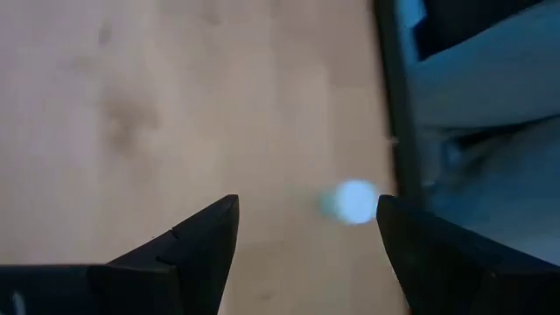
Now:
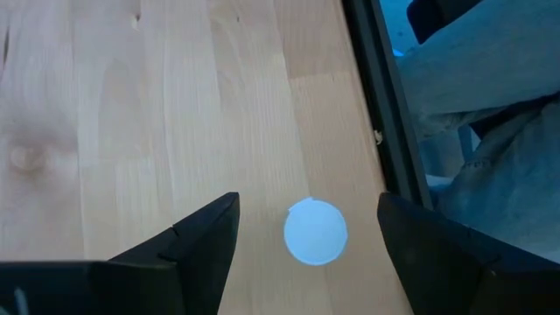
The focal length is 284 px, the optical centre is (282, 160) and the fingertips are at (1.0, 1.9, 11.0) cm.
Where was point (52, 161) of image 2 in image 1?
[139, 133]
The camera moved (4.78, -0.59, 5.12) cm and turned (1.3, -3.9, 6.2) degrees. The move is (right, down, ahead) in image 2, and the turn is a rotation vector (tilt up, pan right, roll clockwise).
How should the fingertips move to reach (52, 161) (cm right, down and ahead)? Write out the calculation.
In image 1: (139, 133)
Lens distortion: small
Without the rotation = (139, 133) rotated by (-1.3, 3.9, -6.2) degrees = (161, 154)
Shift in x = 161 - 52 = 109 px
Pixels from centre = 161 - 282 = -121 px
Depth = (focal length × move right - pixels from centre × move ahead) / shift = (284 × 4.78 - (-121) × 5.12) / 109 = (1357.52 - (-619.52)) / 109 = 1977.04 / 109 = 18.1 cm
Right of the camera ≈ -14.9 cm
Down from the camera ≈ 0.1 cm
From the fingertips = (right, down, depth) - fingertips = (-14.9, 0.1, 18.1) - (1.0, 1.9, 11.0) = (-15.9, -1.8, 7.1) cm
Would the fingertips close on that exact spot? no
